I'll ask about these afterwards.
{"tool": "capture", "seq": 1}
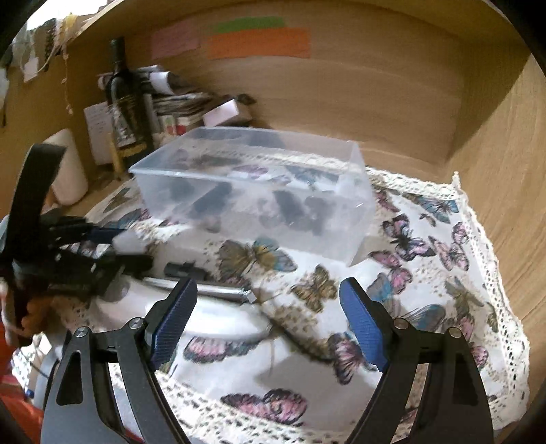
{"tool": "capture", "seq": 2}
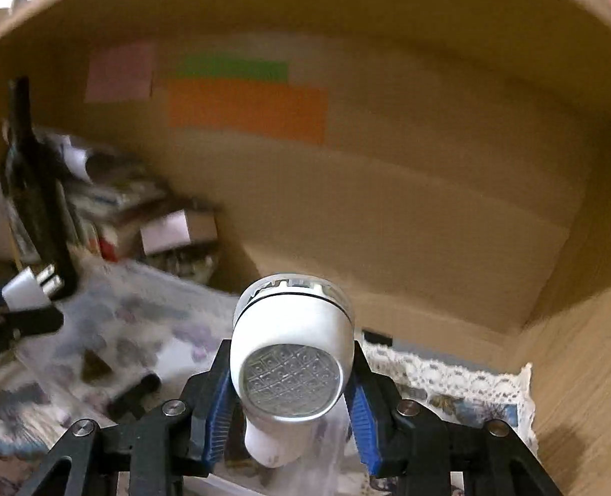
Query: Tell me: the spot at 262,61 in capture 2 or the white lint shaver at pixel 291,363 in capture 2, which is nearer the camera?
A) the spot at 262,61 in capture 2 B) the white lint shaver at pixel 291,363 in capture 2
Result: B
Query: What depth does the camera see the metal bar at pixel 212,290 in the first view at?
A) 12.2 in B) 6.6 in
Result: B
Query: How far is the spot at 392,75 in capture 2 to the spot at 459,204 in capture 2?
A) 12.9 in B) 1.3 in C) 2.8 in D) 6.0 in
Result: D
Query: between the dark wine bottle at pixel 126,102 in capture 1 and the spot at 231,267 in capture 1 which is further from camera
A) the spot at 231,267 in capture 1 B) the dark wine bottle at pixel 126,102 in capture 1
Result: B
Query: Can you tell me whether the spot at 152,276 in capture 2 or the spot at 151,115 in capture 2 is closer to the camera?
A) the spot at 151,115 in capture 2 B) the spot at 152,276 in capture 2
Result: B
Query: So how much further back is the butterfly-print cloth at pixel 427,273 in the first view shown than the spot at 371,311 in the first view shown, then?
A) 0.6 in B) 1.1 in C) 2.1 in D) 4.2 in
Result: D
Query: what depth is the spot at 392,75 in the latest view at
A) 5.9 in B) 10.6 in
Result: B
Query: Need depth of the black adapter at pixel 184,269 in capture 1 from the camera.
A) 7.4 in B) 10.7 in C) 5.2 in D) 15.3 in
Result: A
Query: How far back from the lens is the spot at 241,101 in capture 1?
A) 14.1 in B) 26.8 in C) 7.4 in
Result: A
